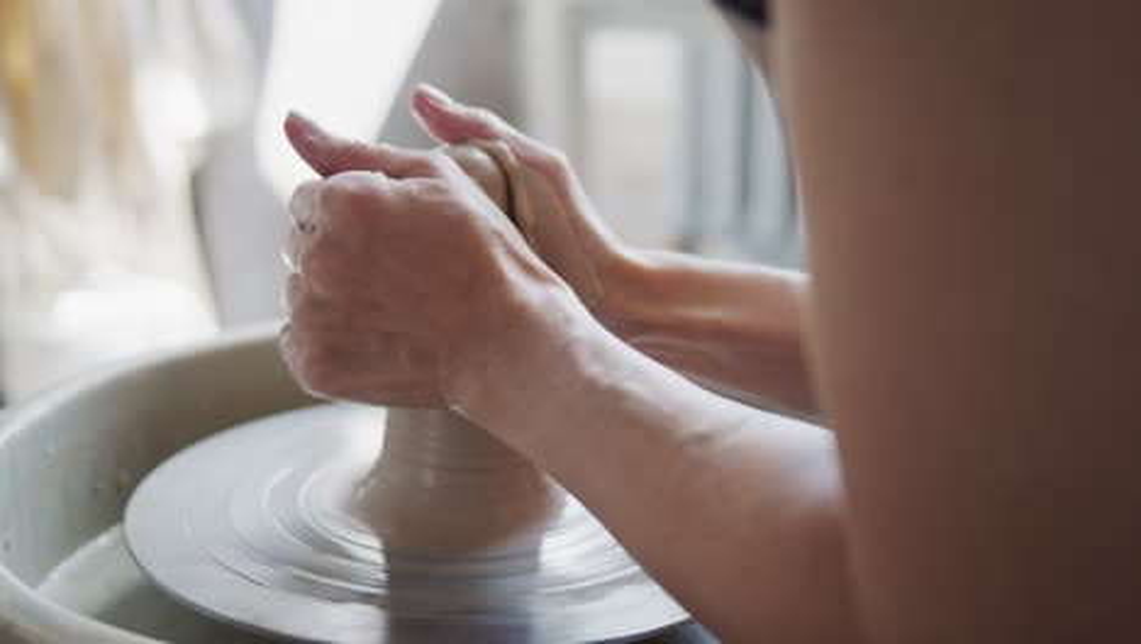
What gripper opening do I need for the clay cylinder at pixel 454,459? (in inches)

3.3 in

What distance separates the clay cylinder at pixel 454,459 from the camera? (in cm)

Close to 103.4 cm.

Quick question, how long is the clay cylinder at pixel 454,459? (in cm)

close to 19.0 cm

